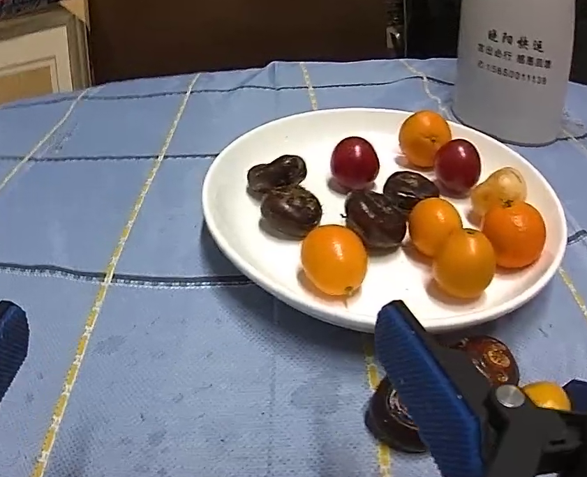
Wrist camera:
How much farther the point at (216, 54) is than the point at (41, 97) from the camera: 524 millimetres.
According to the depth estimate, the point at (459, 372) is 87 millimetres from the camera.
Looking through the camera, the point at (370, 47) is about 1104 millimetres away.
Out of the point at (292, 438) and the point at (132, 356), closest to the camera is the point at (292, 438).
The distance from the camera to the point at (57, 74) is 967 millimetres.
